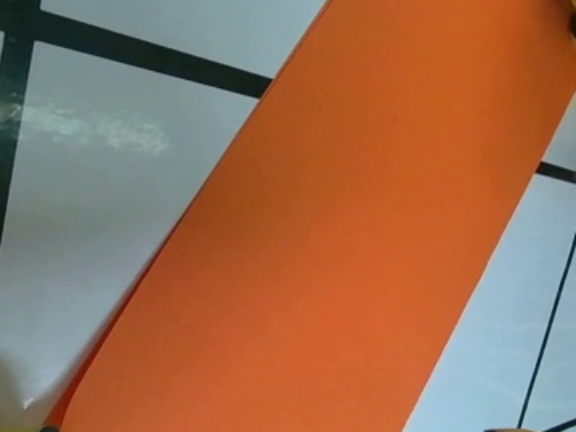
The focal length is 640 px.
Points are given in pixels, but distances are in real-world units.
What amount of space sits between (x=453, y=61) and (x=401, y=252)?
0.05 meters

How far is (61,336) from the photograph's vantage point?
0.315 feet

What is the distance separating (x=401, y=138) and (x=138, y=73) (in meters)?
0.07

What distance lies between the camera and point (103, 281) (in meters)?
0.10

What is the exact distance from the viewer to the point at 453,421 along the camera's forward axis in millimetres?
197

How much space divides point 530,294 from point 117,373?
0.497 feet

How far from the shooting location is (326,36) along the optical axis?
0.12 m

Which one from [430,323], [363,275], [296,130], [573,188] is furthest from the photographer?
[573,188]

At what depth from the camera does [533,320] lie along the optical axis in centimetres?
21.9

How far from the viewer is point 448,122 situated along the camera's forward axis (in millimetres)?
153

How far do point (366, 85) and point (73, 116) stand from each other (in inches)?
2.49

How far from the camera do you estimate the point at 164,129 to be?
100 millimetres

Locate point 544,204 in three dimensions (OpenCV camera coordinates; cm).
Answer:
(8.0, -0.3, 20.1)

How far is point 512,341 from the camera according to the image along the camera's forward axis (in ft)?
0.69

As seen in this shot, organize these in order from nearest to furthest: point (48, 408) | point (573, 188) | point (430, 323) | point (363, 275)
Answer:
point (48, 408)
point (363, 275)
point (430, 323)
point (573, 188)

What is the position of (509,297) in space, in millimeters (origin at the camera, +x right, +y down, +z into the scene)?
(69, 26, 201)

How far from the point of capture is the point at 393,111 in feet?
0.45

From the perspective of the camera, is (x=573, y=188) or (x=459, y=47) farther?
(x=573, y=188)

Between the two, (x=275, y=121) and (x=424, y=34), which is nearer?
(x=275, y=121)

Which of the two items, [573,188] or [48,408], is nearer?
[48,408]

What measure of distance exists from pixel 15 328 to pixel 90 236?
17 millimetres

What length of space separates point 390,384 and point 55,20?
4.79 inches

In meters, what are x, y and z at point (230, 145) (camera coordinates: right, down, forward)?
(-0.010, -0.012, 0.110)
